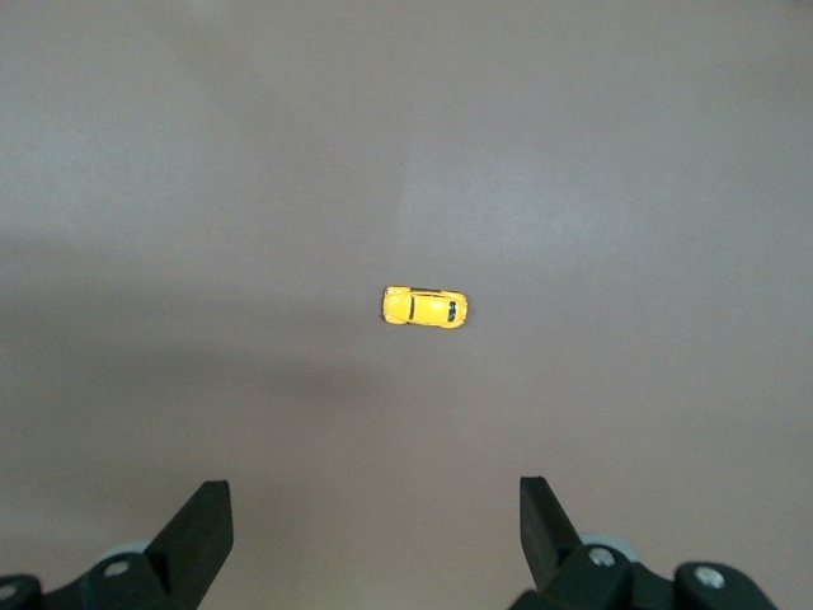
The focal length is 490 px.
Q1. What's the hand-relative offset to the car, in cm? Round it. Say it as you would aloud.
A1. Right by three centimetres, up by one centimetre and forward by forty-four centimetres

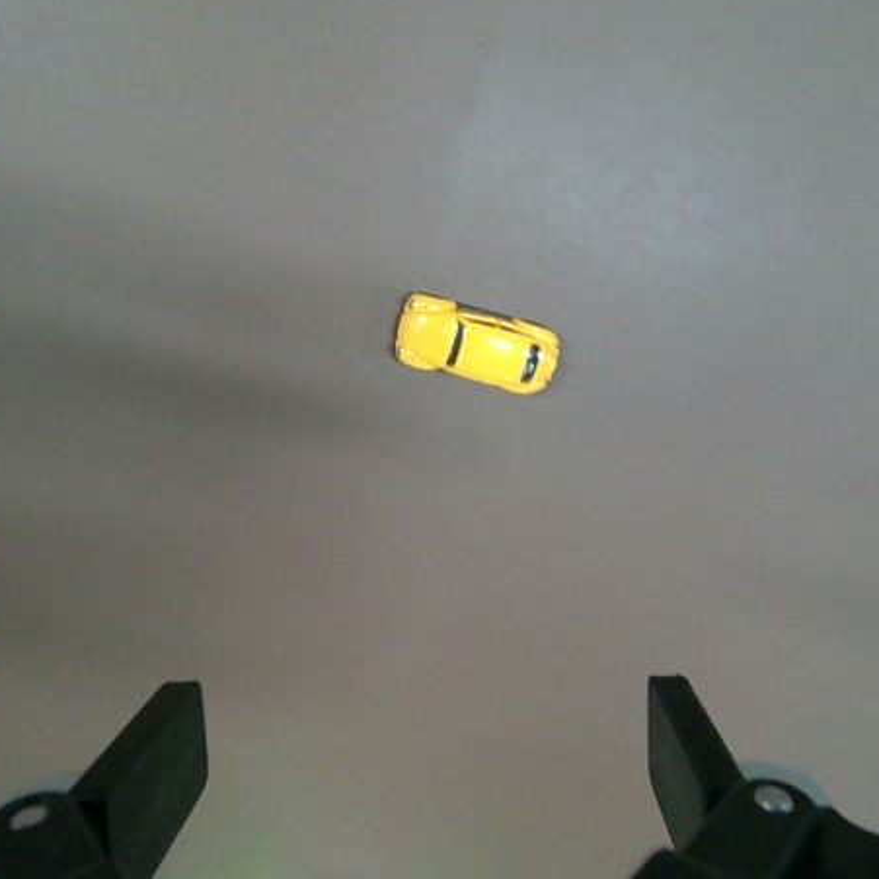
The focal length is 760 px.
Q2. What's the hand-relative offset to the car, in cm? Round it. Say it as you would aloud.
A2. Right by one centimetre, up by seven centimetres and forward by thirty-one centimetres

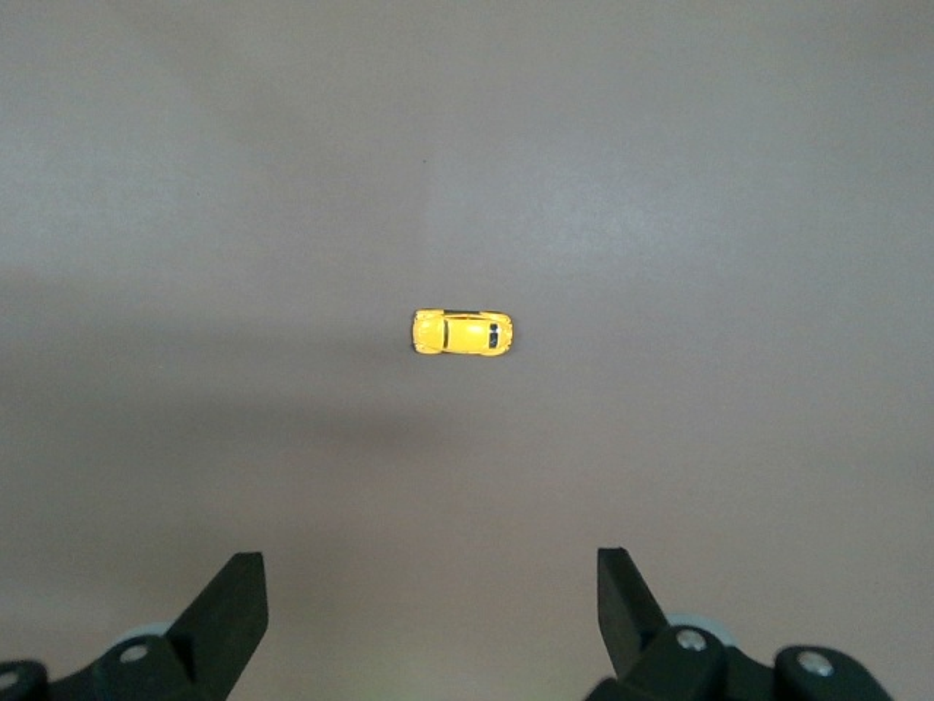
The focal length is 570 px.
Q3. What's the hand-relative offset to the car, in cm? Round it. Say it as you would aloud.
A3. Right by one centimetre, up by three centimetres and forward by forty-two centimetres

